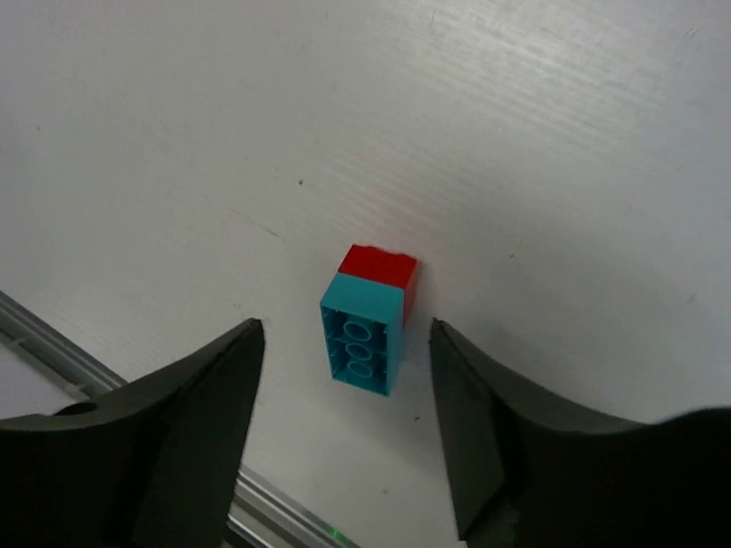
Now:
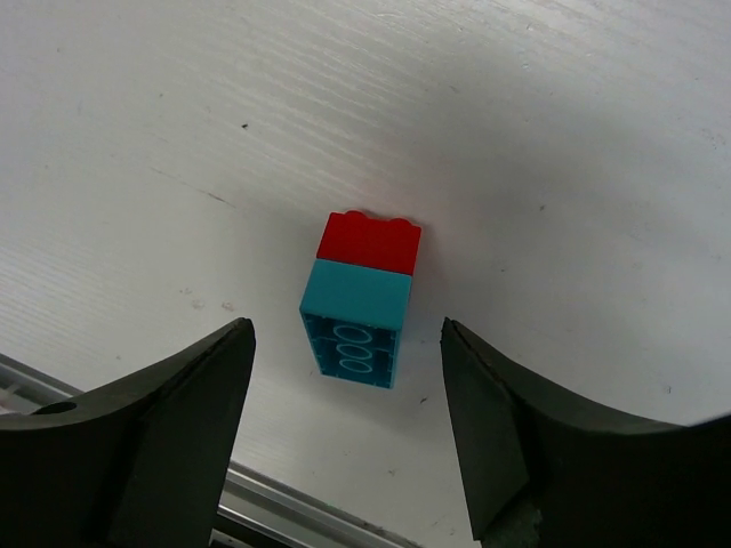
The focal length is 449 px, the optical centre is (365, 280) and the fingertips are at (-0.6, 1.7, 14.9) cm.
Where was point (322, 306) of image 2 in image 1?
[336, 302]
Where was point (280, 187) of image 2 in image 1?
[318, 227]
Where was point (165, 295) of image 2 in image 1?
[221, 307]
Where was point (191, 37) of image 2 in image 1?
[274, 123]
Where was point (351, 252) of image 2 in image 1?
[363, 270]
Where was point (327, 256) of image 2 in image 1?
[345, 271]
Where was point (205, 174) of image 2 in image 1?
[267, 215]
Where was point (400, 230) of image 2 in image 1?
[402, 260]
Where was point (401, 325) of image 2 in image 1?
[394, 326]
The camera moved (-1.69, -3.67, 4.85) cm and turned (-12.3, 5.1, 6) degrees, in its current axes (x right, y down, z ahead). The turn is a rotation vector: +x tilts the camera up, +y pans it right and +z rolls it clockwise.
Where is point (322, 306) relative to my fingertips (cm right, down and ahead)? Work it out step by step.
In image 1: (336, 302)
Lens distortion: small
Without the rotation = (336, 302) rotated by (12.3, -5.1, -6) degrees = (292, 210)
Shift in y = 210 - 306 = -96 px
Pixels from centre = 210 - 280 = -70 px
Depth = (focal length * move down - pixels from centre * move ahead) / shift = (449 * (-3.67) - (-70) * 4.85) / (-96) = (-1647.83 - (-339.5)) / (-96) = -1308.33 / (-96) = 13.6 cm
Right of the camera = (x - centre x) * depth / focal length = (322 - 365) * 13.6 / 449 = -1.3 cm
Down from the camera = (y - centre y) * depth / focal length = (306 - 280) * 13.6 / 449 = 0.8 cm
From the fingertips = (right, down, depth) - fingertips = (-1.3, 0.8, 13.6) - (-0.6, 1.7, 14.9) = (-0.7, -0.9, -1.3) cm
Would closing now pinch that exact spot? maybe
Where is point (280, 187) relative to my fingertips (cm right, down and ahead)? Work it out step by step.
In image 1: (318, 227)
Lens distortion: small
Without the rotation = (318, 227) rotated by (12.3, -5.1, -6) degrees = (263, 132)
Shift in y = 132 - 187 = -55 px
Pixels from centre = 132 - 280 = -148 px
Depth = (focal length * move down - pixels from centre * move ahead) / shift = (449 * (-3.67) - (-148) * 4.85) / (-55) = (-1647.83 - (-717.8)) / (-55) = -930.03 / (-55) = 16.9 cm
Right of the camera = (x - centre x) * depth / focal length = (280 - 365) * 16.9 / 449 = -3.2 cm
Down from the camera = (y - centre y) * depth / focal length = (187 - 280) * 16.9 / 449 = -3.5 cm
From the fingertips = (right, down, depth) - fingertips = (-3.2, -3.5, 16.9) - (-0.6, 1.7, 14.9) = (-2.6, -5.2, 2.0) cm
Would closing now pinch that exact spot? no
